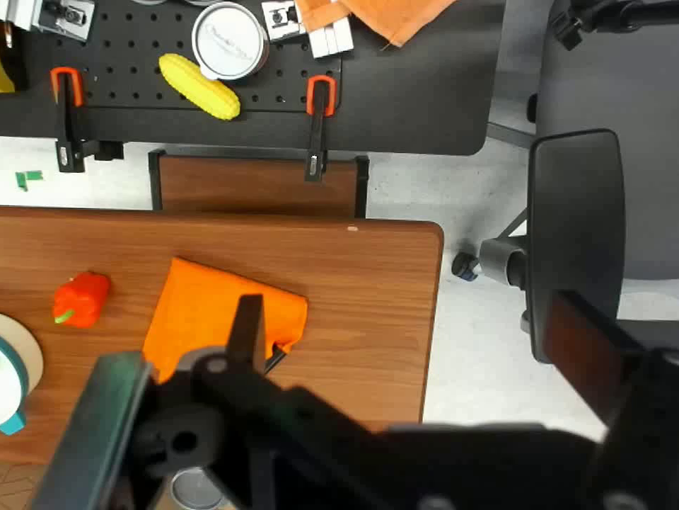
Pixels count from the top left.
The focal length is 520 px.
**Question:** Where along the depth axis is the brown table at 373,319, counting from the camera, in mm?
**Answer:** 583 millimeters.

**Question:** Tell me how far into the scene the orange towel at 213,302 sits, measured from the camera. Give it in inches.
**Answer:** 22.5 inches.

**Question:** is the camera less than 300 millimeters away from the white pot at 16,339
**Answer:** No.

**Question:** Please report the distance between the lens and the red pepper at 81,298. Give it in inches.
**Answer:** 20.6 inches.

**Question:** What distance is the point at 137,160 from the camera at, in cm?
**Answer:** 125.2 centimeters.

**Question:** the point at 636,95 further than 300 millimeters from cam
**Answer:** Yes.

